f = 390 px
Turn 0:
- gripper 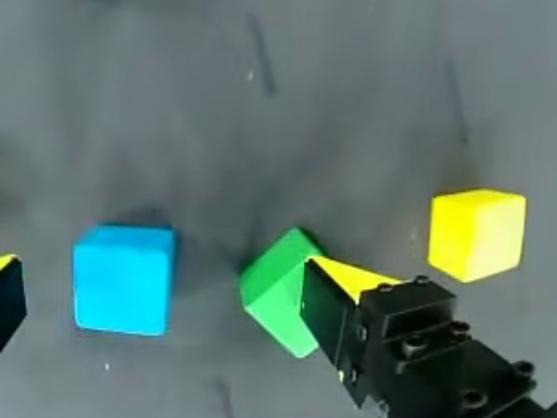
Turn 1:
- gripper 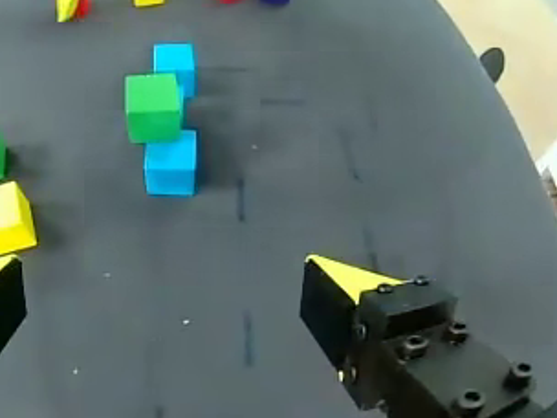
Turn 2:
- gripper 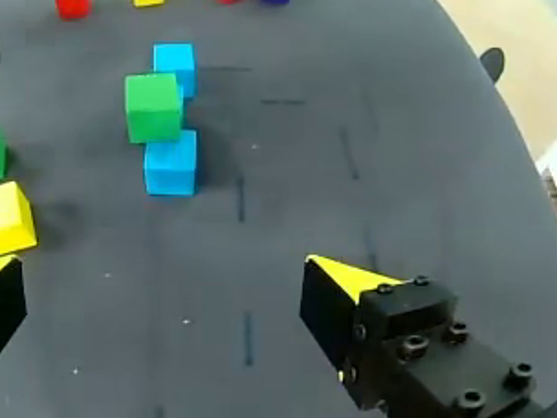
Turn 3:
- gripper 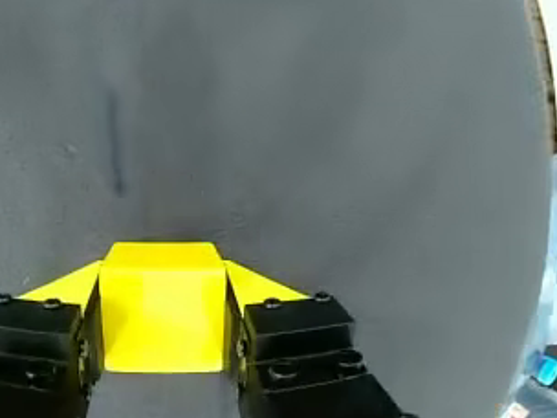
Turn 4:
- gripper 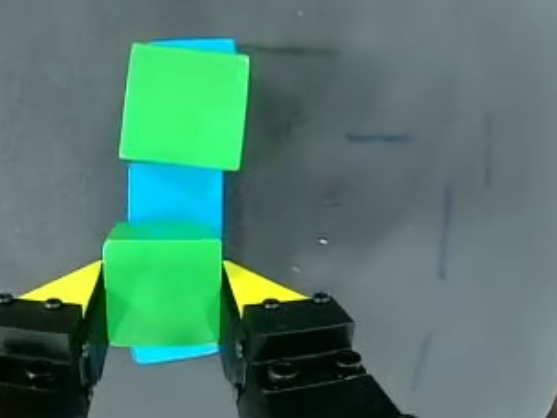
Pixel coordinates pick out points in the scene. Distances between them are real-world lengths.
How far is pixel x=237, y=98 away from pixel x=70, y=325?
6.5 centimeters

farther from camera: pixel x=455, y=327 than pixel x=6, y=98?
Yes

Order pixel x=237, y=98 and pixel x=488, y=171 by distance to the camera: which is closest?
Pixel x=237, y=98

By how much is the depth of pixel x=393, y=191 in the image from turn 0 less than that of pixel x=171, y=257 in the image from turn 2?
6.3 centimeters

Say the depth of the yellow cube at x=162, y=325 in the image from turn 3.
8.7 centimeters

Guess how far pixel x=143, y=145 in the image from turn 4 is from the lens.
8.9 centimeters

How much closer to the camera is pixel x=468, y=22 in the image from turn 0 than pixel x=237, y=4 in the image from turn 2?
20.3 centimeters

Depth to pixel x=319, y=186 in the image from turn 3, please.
14.0 centimeters

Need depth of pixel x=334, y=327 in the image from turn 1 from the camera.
9.7 centimeters

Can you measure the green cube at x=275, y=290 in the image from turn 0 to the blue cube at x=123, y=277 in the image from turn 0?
4.8 centimeters

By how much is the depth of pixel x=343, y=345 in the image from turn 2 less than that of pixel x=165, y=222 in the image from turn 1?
14.0 centimeters

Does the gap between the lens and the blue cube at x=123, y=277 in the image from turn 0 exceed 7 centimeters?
Yes

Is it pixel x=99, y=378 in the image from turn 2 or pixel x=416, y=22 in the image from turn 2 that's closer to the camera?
Pixel x=99, y=378 in the image from turn 2

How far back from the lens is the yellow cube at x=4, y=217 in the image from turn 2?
17.3 centimeters

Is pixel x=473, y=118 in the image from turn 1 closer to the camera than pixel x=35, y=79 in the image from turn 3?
No

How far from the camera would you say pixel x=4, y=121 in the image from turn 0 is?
12.1 centimeters

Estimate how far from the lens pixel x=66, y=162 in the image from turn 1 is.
23.2 centimeters

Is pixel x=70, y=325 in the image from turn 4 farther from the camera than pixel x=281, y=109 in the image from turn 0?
No

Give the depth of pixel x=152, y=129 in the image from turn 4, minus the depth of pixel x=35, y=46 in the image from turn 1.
-18.7 centimeters

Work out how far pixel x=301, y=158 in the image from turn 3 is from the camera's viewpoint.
13.6 centimeters

